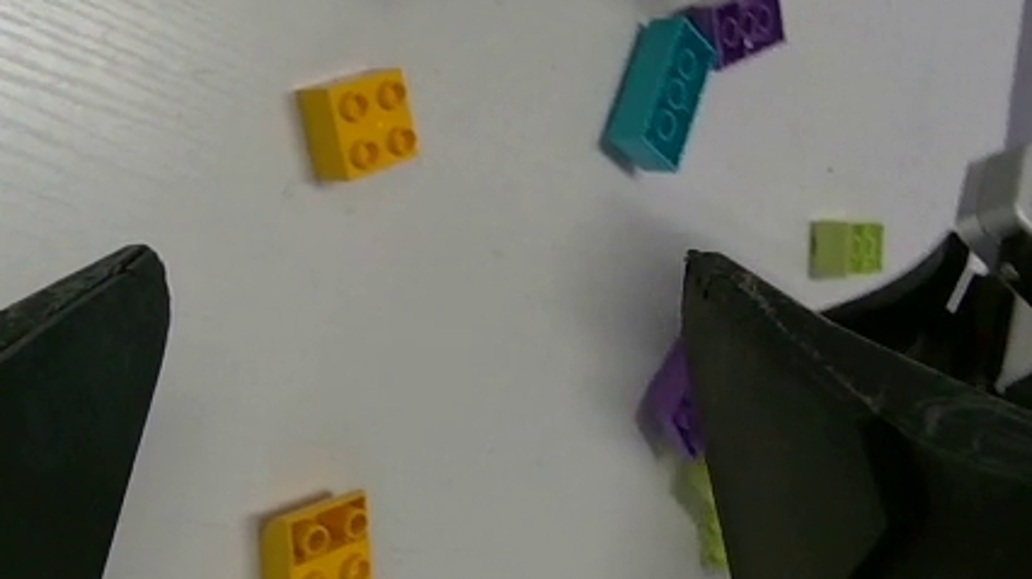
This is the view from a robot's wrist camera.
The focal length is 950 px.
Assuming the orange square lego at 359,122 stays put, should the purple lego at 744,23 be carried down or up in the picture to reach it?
down
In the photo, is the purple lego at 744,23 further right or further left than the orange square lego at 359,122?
right
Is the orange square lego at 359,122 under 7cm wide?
yes
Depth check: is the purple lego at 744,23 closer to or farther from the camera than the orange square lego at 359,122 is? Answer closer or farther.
farther
